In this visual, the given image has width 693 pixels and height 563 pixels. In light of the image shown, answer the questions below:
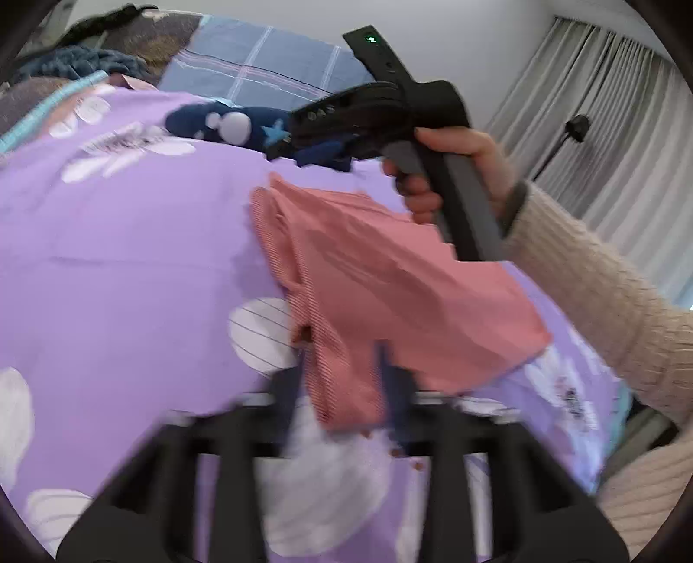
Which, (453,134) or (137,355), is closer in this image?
(137,355)

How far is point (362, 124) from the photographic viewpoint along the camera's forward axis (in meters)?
0.16

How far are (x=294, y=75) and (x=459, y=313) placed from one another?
100.3cm

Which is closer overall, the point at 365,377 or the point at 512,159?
the point at 365,377

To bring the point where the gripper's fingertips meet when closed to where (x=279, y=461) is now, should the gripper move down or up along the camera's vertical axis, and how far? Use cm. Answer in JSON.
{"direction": "down", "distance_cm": 5.0}

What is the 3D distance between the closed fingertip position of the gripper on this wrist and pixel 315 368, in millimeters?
30

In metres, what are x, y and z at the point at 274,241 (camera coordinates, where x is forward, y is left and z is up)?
(0.212, 0.057, 0.033)

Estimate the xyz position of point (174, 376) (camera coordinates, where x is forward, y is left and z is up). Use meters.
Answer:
(0.109, 0.085, -0.048)

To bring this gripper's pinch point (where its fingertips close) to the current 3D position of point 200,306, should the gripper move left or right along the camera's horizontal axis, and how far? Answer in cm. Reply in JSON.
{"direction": "left", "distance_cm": 8.6}

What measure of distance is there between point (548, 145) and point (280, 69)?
147.2 centimetres

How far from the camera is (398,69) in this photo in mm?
141

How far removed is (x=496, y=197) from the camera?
169mm

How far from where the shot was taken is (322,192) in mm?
324

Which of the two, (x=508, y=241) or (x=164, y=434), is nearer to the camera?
(x=164, y=434)

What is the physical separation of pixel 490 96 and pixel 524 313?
1740 millimetres

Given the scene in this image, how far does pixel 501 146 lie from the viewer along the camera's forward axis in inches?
53.09

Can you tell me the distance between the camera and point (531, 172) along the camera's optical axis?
1.18m

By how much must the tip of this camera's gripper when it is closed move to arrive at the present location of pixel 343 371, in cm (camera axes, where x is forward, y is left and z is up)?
(1.9, 0.0, -1.8)

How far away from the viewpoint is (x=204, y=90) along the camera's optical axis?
607mm

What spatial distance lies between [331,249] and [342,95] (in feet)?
0.45

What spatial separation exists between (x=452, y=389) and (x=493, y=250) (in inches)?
4.28

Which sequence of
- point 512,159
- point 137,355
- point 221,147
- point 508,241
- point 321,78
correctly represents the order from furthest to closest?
point 512,159
point 321,78
point 221,147
point 508,241
point 137,355

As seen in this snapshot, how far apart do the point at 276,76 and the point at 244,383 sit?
1028 mm

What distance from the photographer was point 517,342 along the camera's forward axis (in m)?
0.27

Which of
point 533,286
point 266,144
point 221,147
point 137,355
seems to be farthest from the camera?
point 533,286

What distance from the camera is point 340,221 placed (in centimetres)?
29.5

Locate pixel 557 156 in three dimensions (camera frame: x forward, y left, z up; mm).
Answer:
(1008, -1199, 705)
